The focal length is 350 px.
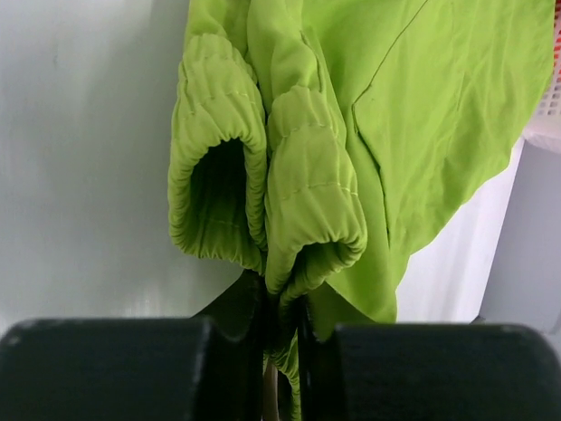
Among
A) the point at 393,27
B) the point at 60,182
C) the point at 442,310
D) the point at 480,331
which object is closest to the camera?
the point at 480,331

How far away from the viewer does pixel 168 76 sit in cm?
13.1

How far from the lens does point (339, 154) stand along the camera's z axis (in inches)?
3.61

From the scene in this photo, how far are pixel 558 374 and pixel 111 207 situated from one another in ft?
0.426

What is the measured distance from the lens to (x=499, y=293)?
723mm

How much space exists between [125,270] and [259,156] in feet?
0.258

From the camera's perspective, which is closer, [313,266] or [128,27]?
[313,266]

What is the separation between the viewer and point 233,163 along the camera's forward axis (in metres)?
0.118

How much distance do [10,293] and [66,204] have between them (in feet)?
0.105

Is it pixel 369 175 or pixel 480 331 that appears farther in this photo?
pixel 369 175

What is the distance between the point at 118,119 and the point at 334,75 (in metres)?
0.098

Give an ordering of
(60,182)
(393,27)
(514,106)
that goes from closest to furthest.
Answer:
(60,182)
(393,27)
(514,106)

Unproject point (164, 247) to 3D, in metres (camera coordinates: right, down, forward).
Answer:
(-0.048, 0.015, 0.147)

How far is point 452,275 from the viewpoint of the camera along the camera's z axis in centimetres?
48.3

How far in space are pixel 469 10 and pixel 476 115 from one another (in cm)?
7.4

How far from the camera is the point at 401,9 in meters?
0.180

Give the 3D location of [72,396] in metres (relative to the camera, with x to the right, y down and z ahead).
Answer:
(-0.018, 0.016, 0.031)

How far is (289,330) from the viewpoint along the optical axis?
0.103 meters

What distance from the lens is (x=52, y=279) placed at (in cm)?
11.9

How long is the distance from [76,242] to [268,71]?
0.086 metres

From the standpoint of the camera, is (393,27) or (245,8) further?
(393,27)

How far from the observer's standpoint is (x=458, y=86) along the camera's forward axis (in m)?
0.251

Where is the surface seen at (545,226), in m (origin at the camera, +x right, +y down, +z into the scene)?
(0.504, 0.031, 0.662)
